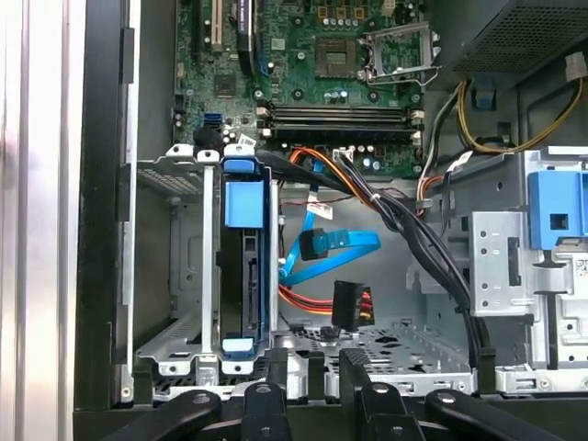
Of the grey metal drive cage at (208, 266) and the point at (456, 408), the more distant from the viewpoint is the grey metal drive cage at (208, 266).
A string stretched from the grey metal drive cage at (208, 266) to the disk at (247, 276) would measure 2 centimeters.
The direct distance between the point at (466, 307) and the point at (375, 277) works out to 14 centimeters.
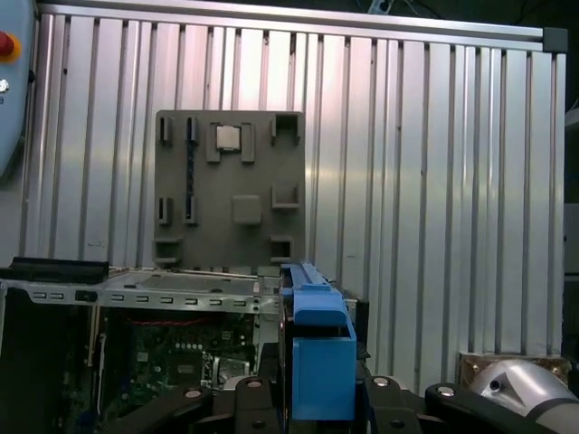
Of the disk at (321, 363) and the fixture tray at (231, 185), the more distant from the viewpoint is the fixture tray.
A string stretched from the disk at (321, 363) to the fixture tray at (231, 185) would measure 40 centimeters.
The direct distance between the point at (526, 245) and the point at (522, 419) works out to 53 centimeters.
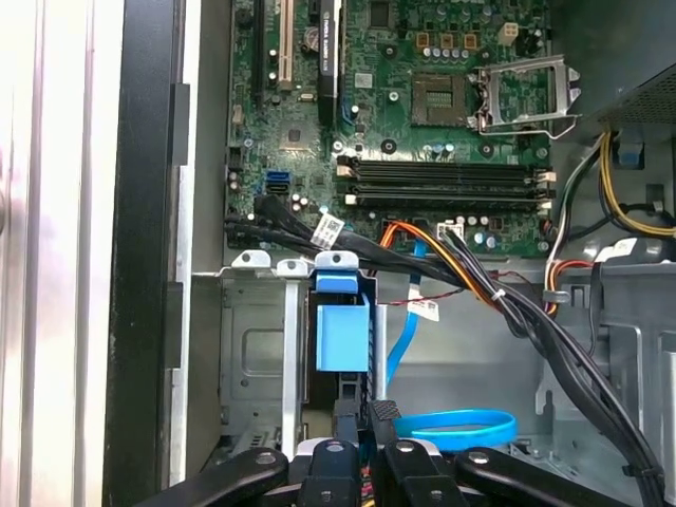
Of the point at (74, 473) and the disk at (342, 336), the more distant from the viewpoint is the point at (74, 473).
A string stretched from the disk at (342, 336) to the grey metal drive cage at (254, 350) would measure 17 centimeters.
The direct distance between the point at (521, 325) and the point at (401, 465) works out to 18 centimeters.
